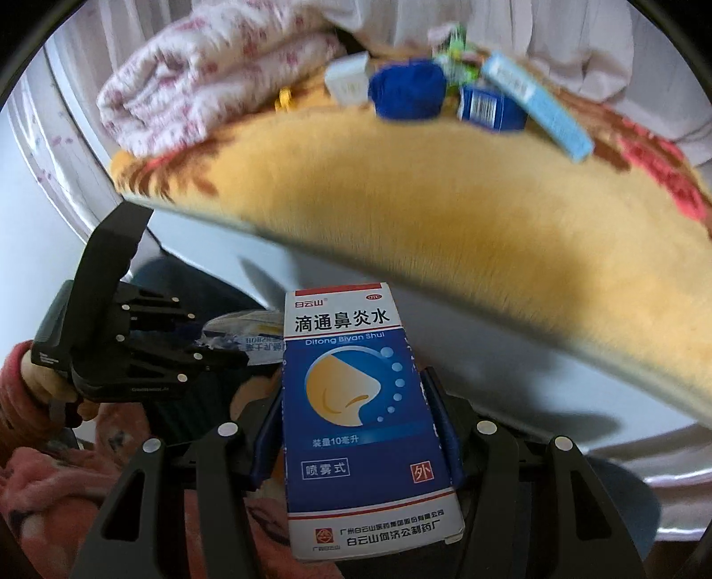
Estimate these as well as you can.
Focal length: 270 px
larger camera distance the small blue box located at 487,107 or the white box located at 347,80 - the white box
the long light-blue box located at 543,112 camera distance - 17.3 cm
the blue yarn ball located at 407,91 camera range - 20.1 cm
